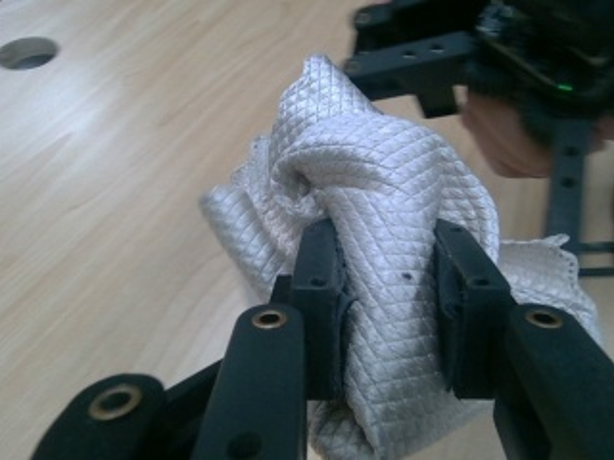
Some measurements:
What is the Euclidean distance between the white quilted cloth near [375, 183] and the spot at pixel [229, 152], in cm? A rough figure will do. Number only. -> 24
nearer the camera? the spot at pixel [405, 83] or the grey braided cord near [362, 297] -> No grey braided cord visible
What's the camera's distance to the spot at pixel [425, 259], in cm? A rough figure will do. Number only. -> 9
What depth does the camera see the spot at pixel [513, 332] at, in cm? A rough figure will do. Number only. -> 6
